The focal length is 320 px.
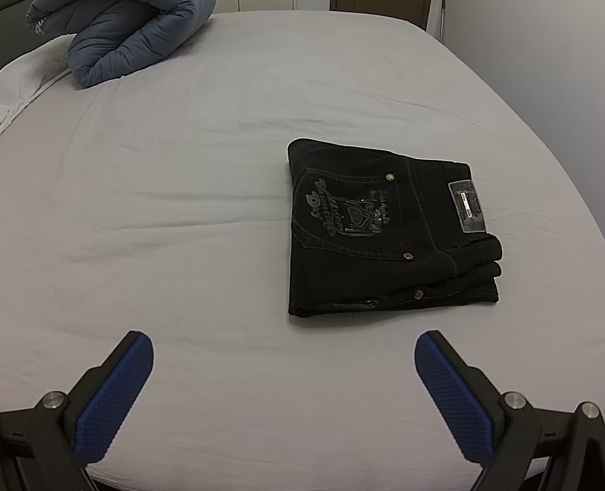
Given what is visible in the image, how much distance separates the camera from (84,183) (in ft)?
1.410

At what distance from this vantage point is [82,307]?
29.8cm

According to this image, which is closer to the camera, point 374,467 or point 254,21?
point 374,467

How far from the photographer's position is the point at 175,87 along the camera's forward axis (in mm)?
650

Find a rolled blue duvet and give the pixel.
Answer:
(128, 22)

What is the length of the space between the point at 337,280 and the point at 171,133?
411 mm

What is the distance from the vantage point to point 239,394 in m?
0.263

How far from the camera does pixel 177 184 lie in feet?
1.413

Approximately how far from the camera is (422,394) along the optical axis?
0.271m

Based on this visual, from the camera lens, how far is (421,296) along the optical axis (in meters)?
0.322

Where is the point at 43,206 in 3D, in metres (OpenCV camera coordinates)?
(-0.425, -0.062, 0.393)

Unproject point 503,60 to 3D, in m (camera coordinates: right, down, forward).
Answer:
(1.629, -1.442, 1.835)

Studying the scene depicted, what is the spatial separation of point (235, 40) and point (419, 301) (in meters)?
1.014

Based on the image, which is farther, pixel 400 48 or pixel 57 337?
pixel 400 48

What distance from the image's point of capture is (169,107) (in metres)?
0.582

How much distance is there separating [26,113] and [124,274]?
0.824 meters

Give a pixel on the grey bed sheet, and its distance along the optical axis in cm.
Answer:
(153, 218), 38.9 cm

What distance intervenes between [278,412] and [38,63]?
1439 millimetres
